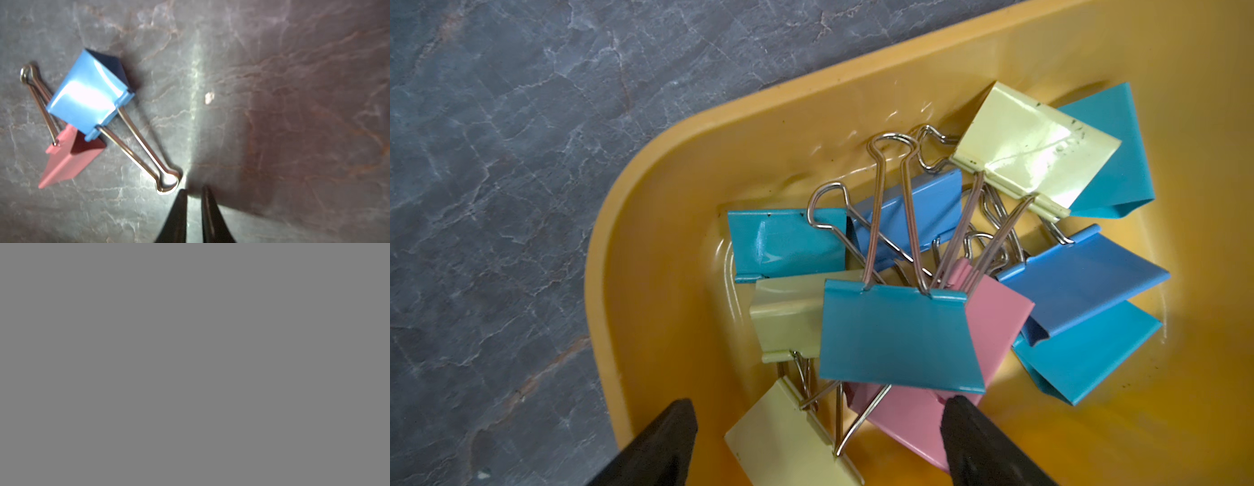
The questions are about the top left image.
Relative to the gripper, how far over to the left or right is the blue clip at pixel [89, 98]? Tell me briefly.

6.7 cm left, approximately.

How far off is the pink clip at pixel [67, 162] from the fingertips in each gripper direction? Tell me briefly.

Should be 9.0 cm left, 1.9 cm up and 1.1 cm forward.

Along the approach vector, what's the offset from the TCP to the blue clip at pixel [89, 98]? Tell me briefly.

About 2.1 cm.

